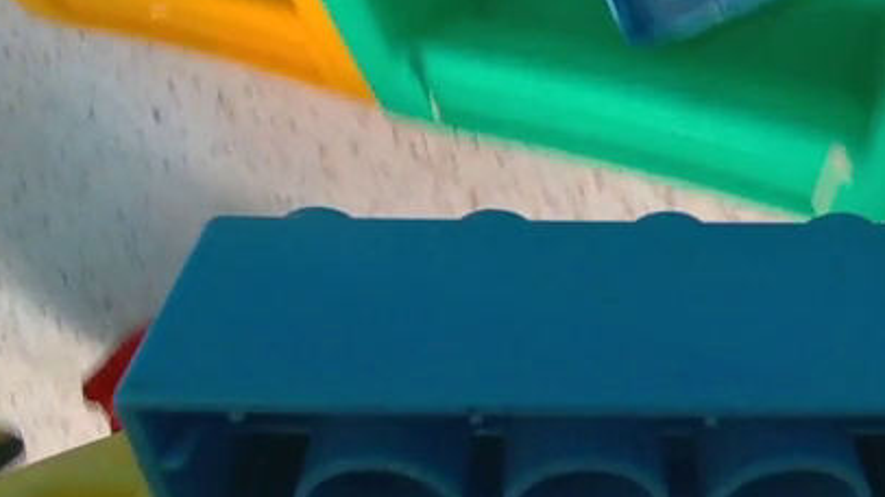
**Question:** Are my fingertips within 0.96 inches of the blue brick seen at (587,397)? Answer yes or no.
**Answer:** no

